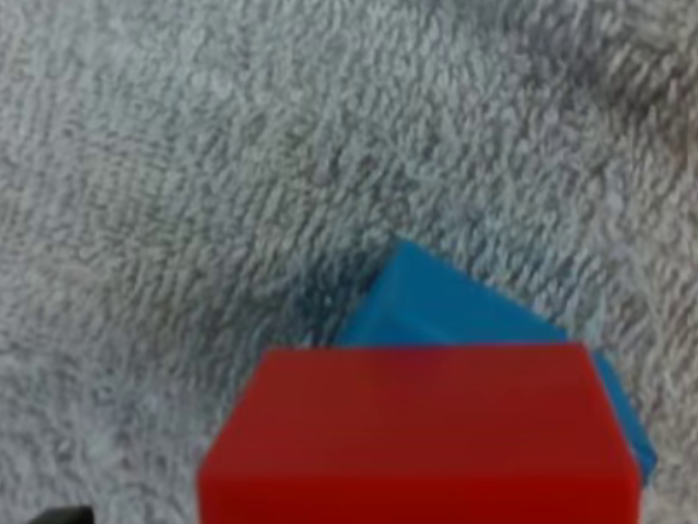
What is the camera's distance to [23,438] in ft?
0.575

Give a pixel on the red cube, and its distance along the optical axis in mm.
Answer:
(418, 519), 86 mm

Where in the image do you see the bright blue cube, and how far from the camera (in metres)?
[451,308], 0.144 metres

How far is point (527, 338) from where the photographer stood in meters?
0.149

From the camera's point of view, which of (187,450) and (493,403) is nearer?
(493,403)

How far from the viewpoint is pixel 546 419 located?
0.098m

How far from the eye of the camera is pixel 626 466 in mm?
87

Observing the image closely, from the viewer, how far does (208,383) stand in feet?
0.559

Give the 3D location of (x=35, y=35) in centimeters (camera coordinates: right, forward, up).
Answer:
(-4.5, 15.5, 3.3)

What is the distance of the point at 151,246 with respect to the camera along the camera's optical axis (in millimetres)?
164

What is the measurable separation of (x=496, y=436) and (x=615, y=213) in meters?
0.073

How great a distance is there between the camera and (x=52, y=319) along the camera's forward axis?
0.169 metres

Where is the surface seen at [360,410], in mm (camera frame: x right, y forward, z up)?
(1, 102, -14)

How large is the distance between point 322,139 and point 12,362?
6.2 cm

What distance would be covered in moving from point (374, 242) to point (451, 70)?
1.12 inches

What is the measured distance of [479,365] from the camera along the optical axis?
0.114 meters

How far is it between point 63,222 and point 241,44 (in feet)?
0.129

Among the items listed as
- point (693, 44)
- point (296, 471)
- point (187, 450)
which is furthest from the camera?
point (187, 450)
